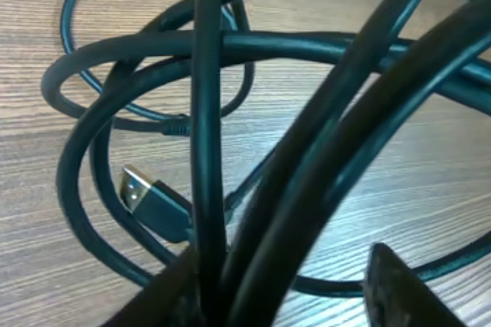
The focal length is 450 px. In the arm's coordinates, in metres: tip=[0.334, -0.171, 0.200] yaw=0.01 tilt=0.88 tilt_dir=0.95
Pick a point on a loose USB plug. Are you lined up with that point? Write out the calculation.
Loose USB plug: at (153, 200)
Where the gripper would land if lowered vertically: (169, 238)
Gap right in the image ≈ -0.007 m
Gap up in the image ≈ 0.013 m
Image right, in the arm's axes = (cos(yaw), sin(yaw)) = (cos(0.01), sin(0.01)) = (1.000, 0.010)
Image up, in the arm's axes = (-sin(yaw), cos(yaw)) = (-0.010, 1.000)
Move = gap right * image right + gap up * image up = -0.007 * (1.000, 0.010) + 0.013 * (-0.010, 1.000) = (-0.007, 0.013) m
Target = tip + move = (0.334, -0.171) + (-0.007, 0.013) = (0.327, -0.158) m
Distance to move = sqrt((-0.007)^2 + 0.013^2) = 0.015 m
Lined up (within 0.02 m)? 0.015 < 0.02, so yes
